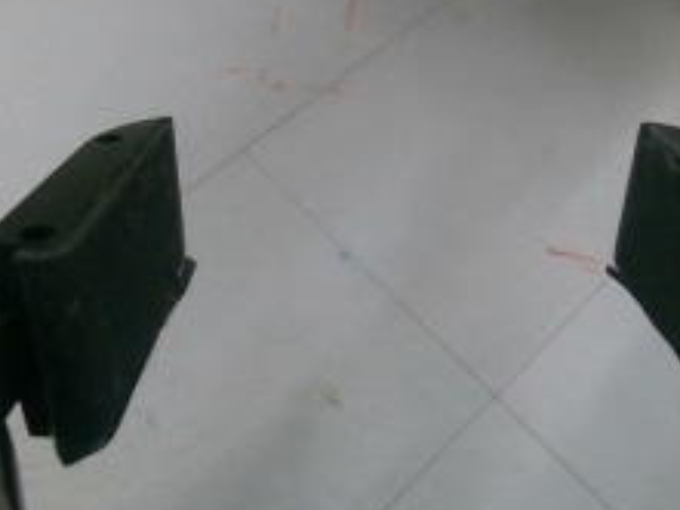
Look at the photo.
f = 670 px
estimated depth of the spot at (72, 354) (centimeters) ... 8.0
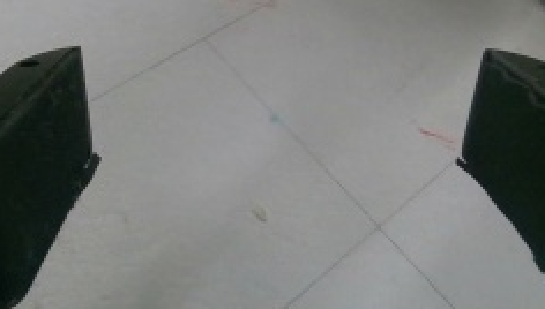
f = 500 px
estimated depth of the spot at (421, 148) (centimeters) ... 17.6
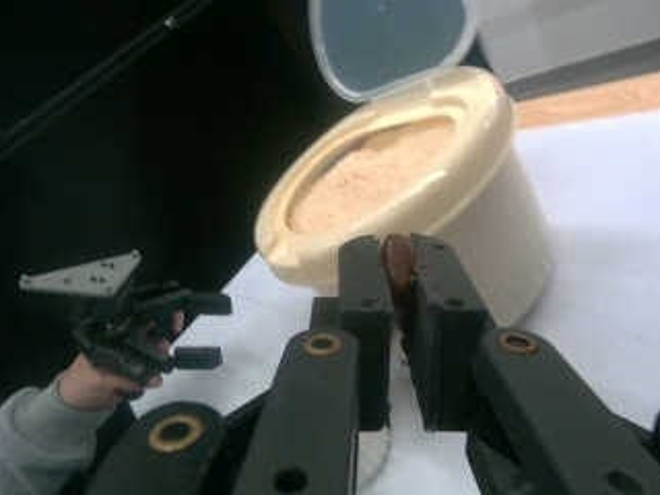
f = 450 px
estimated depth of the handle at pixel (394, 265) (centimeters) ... 10.1
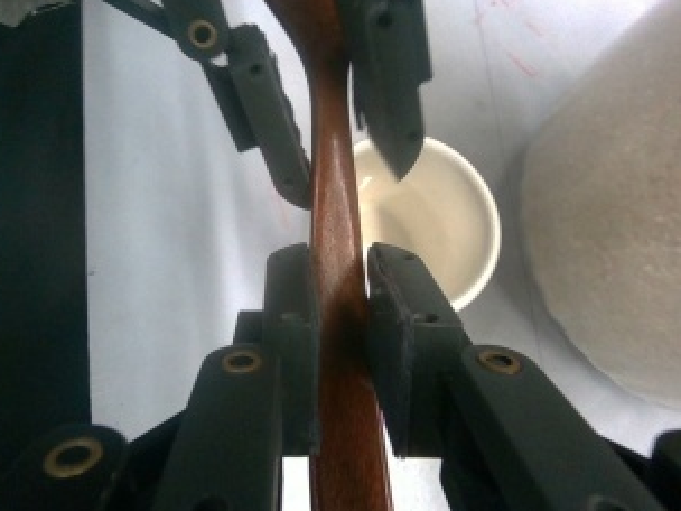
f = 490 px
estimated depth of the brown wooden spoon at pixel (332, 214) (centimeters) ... 9.7
